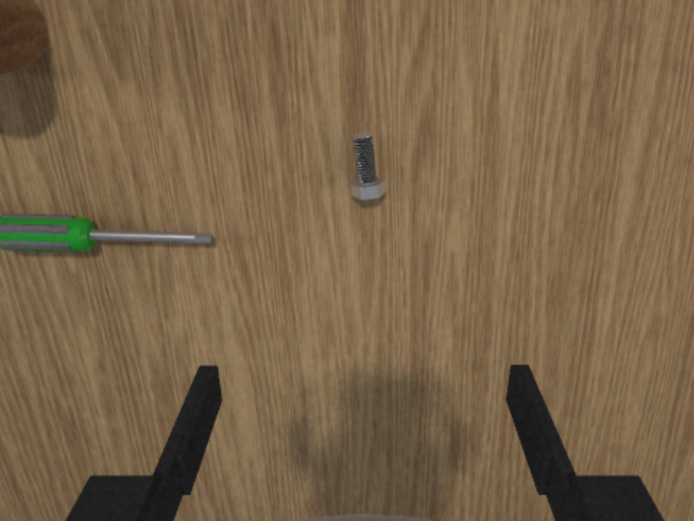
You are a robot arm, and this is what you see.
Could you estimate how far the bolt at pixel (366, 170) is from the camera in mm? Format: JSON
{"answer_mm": 352}
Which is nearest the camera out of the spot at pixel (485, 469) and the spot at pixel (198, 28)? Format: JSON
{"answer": "spot at pixel (198, 28)"}
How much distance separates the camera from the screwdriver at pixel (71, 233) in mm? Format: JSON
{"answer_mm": 356}
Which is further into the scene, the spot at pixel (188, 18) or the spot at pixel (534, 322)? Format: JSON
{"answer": "spot at pixel (534, 322)"}
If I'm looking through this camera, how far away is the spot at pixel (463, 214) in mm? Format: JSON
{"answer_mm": 380}
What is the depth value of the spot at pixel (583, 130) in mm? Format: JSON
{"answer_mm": 359}
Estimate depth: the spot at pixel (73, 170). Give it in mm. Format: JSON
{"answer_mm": 361}
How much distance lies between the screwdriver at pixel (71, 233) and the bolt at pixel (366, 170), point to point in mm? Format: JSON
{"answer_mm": 183}
